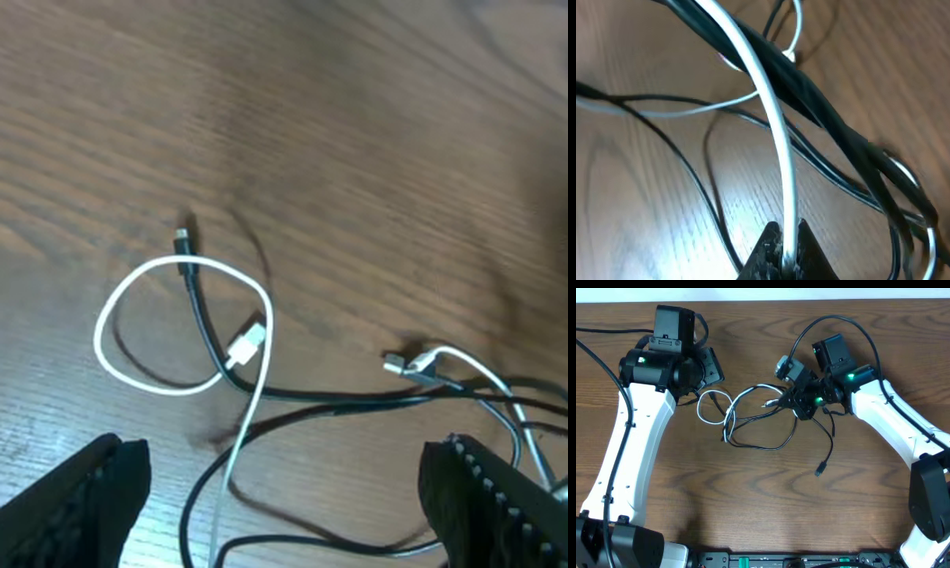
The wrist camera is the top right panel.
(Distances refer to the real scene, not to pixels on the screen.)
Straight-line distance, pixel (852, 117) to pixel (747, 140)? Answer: 8.7 centimeters
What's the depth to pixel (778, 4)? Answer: 26.8 centimeters
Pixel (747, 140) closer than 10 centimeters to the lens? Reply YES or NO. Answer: NO
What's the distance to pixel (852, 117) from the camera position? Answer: 21.9 centimeters
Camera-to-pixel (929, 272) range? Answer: 17.5 centimeters
